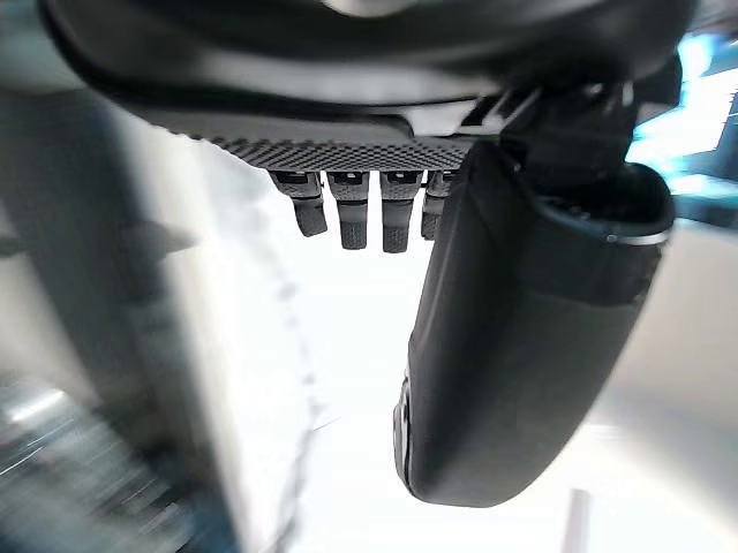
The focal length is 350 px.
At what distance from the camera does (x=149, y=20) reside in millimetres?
39

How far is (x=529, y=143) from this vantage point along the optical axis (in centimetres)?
4.8

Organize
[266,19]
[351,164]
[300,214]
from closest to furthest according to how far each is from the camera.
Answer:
[266,19] → [351,164] → [300,214]

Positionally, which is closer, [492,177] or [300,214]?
[492,177]

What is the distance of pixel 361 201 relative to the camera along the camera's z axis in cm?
15.0

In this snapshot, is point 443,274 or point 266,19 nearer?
point 266,19

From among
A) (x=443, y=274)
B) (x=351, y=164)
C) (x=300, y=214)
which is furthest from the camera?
(x=300, y=214)

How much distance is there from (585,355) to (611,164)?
2.8 cm

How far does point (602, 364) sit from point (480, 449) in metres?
0.027

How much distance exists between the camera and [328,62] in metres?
0.043

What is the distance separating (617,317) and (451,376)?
0.086 ft

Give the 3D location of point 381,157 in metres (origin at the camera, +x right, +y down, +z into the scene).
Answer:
(-0.002, -0.028, 0.076)

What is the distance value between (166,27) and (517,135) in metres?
0.046

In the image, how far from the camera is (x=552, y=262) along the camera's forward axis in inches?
1.80

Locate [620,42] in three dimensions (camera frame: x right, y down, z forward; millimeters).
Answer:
(27, -28, 40)

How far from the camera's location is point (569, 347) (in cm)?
5.2

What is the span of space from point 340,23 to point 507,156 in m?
0.028

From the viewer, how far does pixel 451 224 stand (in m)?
0.061

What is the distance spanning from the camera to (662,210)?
47 mm

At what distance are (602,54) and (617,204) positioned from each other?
0.060 feet

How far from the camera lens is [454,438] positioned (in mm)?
65

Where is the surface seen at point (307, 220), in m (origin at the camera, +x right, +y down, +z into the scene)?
(-0.037, -0.030, 0.158)
